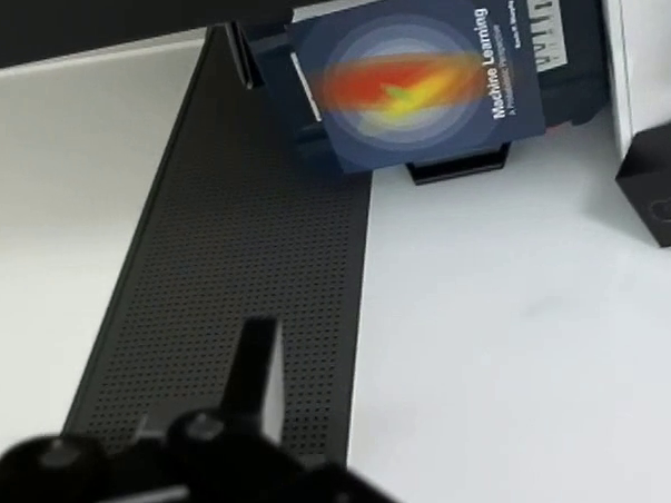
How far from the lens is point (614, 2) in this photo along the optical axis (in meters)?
0.754

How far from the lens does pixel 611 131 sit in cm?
98.5

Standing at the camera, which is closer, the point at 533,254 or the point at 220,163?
the point at 533,254

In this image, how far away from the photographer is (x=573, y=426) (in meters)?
0.753

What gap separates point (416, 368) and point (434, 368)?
0.018m

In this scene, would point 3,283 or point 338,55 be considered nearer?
point 338,55

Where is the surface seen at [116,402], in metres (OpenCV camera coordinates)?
(-0.238, 0.164, 0.894)

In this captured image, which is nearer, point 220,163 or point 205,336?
point 205,336

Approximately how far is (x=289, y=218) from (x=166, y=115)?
1.178ft

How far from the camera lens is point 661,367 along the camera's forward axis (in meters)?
0.768

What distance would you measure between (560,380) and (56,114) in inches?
37.05

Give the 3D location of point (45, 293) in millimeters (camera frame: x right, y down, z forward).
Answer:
(-371, 53, 1053)

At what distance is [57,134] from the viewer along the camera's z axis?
130.2 cm

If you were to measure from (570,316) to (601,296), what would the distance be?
1.59 inches

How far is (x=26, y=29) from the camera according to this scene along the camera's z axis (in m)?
0.593

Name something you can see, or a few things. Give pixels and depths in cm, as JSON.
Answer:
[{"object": "book", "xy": [416, 84], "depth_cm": 86.0}]

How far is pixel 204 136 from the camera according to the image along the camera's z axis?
118.0 cm

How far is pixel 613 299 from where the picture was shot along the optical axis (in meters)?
0.829
